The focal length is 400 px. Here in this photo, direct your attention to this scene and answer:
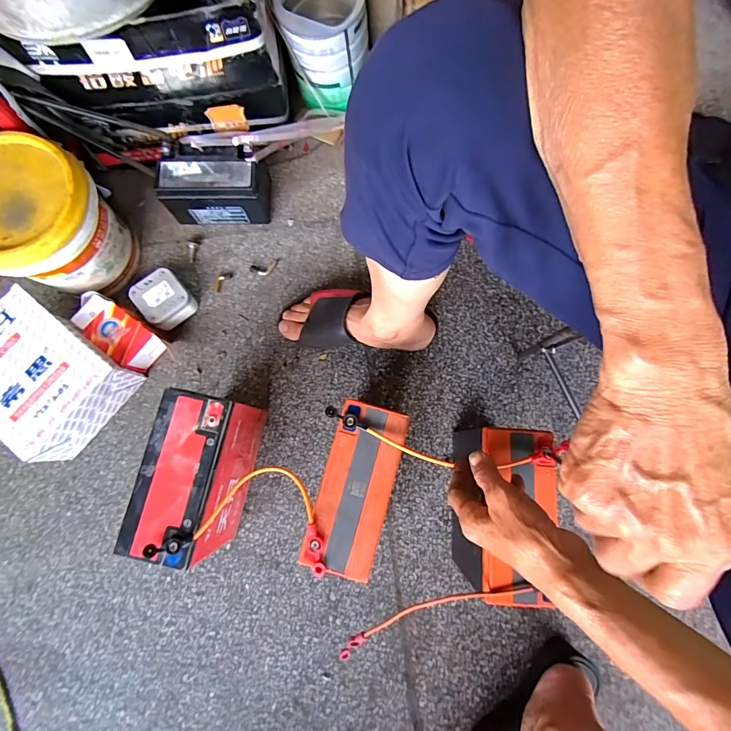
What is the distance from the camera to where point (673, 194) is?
6.78 inches

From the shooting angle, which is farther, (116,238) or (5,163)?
(116,238)

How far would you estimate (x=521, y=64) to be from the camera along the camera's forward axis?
0.628 feet

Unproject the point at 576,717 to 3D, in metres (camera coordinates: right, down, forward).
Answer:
(0.220, 0.366, 0.418)

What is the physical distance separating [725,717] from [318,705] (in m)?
0.490

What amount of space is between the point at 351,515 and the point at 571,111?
0.378 metres

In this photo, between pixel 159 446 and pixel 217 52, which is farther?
pixel 217 52

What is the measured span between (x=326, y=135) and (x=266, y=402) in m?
0.454

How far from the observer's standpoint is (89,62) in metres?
0.491

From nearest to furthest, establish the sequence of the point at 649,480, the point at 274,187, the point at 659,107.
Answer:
the point at 659,107
the point at 649,480
the point at 274,187

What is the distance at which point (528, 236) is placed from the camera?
0.806ft

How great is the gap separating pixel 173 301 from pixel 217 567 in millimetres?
386

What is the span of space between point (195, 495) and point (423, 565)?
13.07 inches

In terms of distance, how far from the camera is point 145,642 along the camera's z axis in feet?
1.787

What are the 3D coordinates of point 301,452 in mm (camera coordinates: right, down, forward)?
(-95, 129, 596)

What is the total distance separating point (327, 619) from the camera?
1.811 feet

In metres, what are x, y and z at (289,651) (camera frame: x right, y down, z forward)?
(-0.103, 0.389, 0.544)

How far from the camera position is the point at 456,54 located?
0.191 m

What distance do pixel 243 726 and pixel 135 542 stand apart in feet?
1.076

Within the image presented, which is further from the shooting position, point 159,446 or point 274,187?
point 274,187

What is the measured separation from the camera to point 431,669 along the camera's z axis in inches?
21.34

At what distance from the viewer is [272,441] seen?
1.961 ft

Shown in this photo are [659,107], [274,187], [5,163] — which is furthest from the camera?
[274,187]
